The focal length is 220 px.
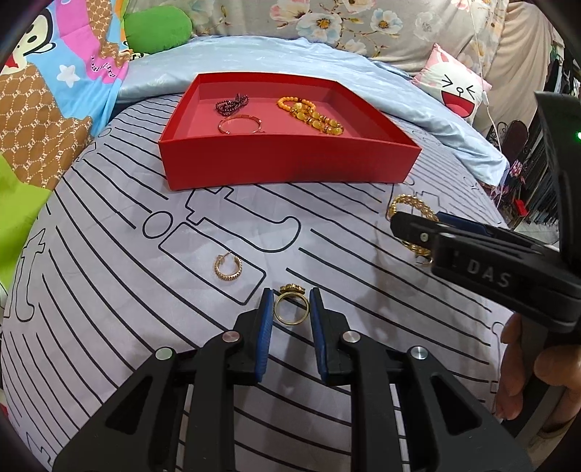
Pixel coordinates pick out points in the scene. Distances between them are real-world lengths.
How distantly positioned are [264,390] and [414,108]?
56.5 centimetres

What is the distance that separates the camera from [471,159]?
0.45 m

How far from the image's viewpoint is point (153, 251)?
0.14 m

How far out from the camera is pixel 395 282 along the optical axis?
0.505ft

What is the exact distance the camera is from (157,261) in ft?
0.43

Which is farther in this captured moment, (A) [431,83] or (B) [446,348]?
(A) [431,83]

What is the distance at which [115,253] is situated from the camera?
0.419 ft

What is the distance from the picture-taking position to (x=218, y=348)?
6.7 cm

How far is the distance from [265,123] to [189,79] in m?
0.19

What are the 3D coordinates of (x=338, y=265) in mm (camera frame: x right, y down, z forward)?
(34, 21, 155)

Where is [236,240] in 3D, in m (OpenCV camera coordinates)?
(-0.038, 0.003, 0.154)

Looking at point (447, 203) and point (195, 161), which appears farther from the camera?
point (447, 203)

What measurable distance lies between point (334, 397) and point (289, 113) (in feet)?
1.12

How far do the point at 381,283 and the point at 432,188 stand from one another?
0.590ft

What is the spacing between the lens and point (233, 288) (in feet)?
0.44

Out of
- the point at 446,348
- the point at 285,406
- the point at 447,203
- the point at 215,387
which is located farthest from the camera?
the point at 447,203

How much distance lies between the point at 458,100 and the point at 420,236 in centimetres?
112.8

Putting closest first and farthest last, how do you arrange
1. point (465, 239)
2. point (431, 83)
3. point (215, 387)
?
point (215, 387), point (465, 239), point (431, 83)

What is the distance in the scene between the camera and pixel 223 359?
6.3cm

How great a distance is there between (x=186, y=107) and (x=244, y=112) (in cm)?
9.3

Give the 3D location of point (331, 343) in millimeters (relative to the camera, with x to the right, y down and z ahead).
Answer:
(15, 39, 74)

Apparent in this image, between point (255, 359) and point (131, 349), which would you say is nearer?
point (255, 359)

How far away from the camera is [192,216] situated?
6.29 inches
